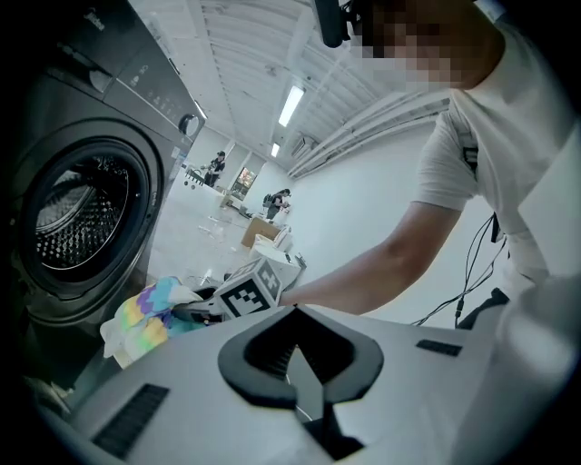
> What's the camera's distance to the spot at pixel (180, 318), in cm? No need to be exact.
18
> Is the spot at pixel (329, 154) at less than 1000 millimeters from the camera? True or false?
false
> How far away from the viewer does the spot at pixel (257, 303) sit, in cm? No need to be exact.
17
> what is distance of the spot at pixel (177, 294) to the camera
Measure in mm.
185
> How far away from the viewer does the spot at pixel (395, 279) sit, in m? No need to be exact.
0.18
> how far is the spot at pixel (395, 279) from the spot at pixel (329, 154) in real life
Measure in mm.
3219
